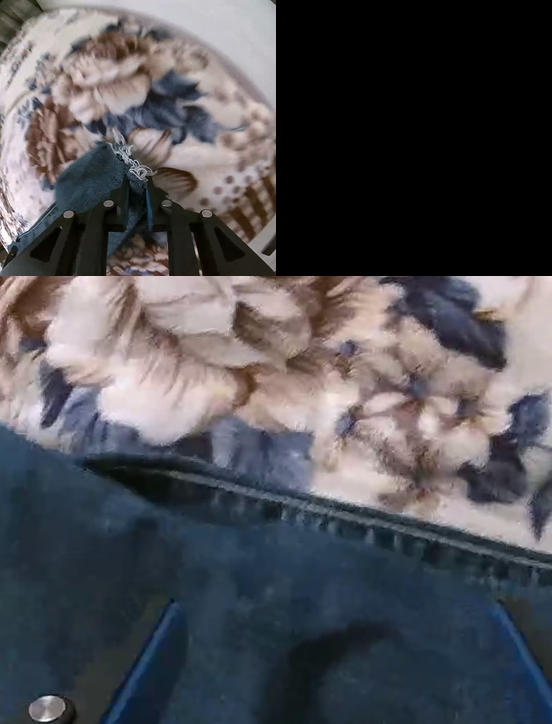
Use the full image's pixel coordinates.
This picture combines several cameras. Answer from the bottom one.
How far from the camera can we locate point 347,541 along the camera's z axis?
6.69 inches

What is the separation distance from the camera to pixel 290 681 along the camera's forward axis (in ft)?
0.51

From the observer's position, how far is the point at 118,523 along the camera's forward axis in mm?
180

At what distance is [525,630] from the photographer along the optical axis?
93 millimetres

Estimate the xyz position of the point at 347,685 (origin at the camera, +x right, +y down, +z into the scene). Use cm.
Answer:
(2.1, 5.7, 15.4)

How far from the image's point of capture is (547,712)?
0.07 metres

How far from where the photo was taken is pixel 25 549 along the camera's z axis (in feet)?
0.60

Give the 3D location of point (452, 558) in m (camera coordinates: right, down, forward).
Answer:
(0.056, 0.020, 0.163)

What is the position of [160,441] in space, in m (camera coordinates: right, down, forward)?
(-0.047, -0.024, 0.211)

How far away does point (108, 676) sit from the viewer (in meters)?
0.09

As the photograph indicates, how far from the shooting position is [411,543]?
0.542 ft

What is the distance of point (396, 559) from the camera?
166 mm
